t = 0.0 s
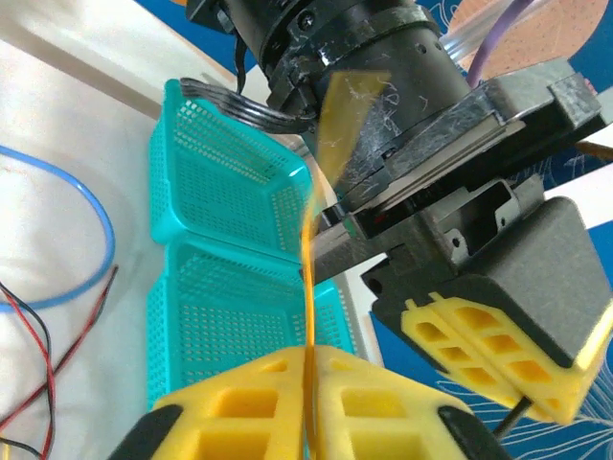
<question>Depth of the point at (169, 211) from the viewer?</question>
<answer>0.451 meters</answer>
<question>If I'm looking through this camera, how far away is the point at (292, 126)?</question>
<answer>0.118 meters</answer>
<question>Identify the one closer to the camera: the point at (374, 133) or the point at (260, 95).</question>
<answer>the point at (374, 133)</answer>
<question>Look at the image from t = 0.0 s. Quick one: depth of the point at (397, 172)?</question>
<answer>0.097 meters</answer>
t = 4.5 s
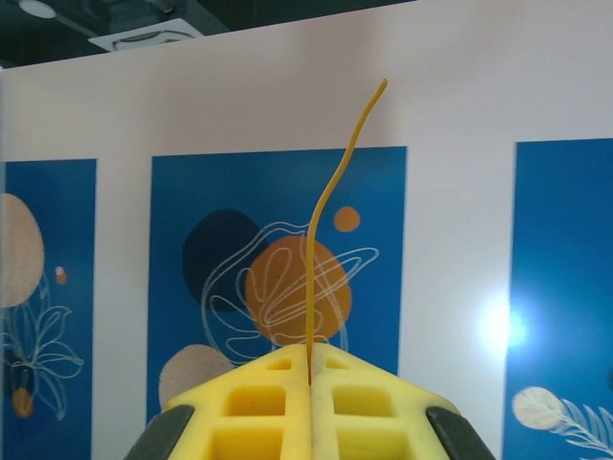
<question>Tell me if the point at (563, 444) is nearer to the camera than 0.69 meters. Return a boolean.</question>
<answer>true</answer>
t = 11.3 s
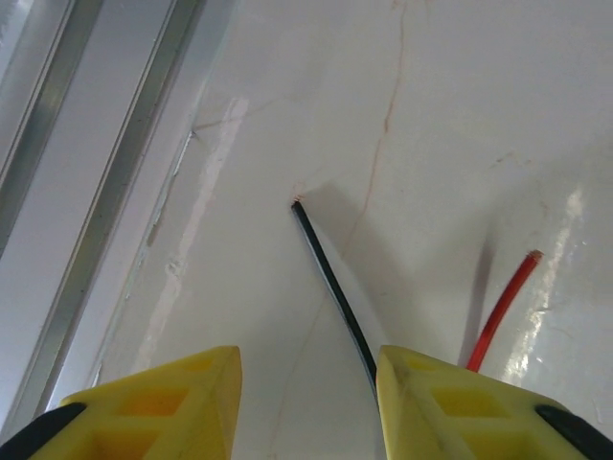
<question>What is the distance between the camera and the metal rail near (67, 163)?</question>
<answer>0.113 meters</answer>
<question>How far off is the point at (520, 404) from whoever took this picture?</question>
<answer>0.064 meters</answer>
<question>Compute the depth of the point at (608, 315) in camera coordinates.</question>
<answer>0.105 meters</answer>
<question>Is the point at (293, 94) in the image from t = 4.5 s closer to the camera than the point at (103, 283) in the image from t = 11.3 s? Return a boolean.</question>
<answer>false</answer>
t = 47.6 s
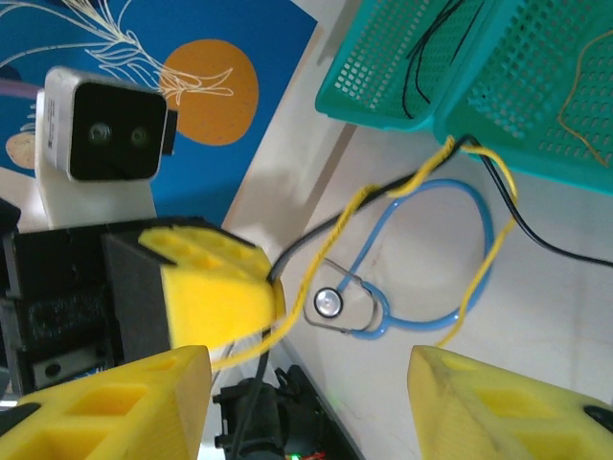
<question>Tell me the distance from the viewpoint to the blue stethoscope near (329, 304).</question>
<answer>0.554 meters</answer>
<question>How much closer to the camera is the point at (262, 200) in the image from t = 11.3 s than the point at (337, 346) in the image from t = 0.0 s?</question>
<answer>0.523 meters</answer>
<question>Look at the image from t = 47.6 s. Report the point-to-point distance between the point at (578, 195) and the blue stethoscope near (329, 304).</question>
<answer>0.332 meters</answer>
